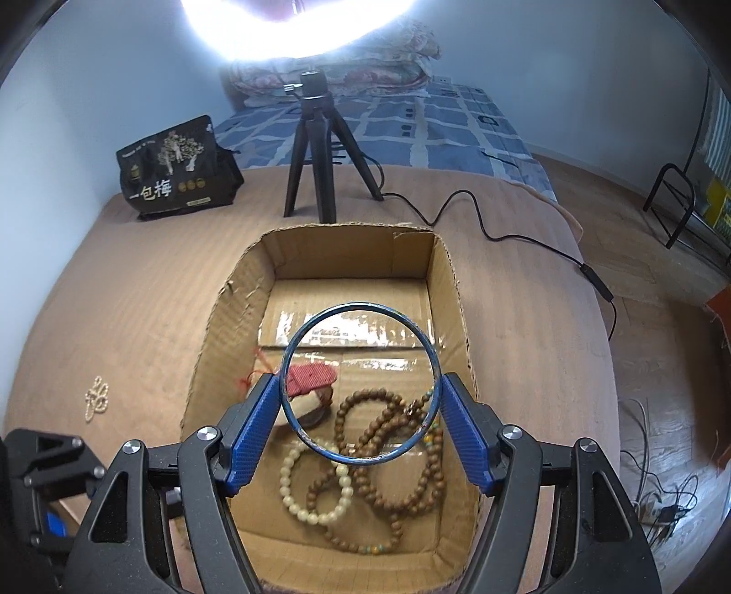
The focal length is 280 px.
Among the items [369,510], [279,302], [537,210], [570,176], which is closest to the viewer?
[369,510]

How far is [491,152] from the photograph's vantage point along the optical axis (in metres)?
0.48

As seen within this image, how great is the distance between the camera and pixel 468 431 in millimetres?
81

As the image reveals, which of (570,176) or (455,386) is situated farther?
(570,176)

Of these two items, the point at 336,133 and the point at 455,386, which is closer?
the point at 455,386

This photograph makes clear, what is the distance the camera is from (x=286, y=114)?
0.71 m

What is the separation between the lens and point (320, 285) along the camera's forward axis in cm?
27.4

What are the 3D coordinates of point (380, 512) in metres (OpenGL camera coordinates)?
(0.014, -0.142, -0.152)

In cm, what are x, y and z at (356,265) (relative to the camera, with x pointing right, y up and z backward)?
(-0.3, 3.6, -26.7)

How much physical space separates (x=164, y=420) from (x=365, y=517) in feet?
0.66

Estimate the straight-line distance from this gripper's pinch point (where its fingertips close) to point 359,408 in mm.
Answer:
86

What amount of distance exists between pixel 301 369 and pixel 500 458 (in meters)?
0.13

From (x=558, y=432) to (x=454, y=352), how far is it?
0.13 meters

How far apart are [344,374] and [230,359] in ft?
0.30

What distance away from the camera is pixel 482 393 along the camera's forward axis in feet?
0.68

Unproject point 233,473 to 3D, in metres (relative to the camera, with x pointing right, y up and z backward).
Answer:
(-0.035, -0.048, -0.062)

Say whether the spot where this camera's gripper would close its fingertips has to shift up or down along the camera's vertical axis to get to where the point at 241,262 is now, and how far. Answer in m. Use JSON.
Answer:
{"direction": "up", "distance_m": 0.072}

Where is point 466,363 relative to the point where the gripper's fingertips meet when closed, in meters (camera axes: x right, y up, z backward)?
(0.064, 0.000, -0.032)

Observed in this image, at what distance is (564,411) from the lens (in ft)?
0.61

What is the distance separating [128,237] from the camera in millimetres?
389

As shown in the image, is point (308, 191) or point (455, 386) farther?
point (308, 191)

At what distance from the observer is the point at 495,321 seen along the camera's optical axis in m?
0.24

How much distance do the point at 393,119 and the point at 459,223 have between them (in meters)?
0.47

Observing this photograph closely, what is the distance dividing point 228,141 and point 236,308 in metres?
0.67

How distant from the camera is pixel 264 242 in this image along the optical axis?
0.803 ft

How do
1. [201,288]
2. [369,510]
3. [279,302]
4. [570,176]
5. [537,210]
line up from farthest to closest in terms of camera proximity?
[570,176], [537,210], [201,288], [279,302], [369,510]

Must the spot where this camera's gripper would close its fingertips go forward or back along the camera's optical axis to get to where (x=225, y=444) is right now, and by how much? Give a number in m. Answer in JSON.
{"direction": "back", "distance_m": 0.060}
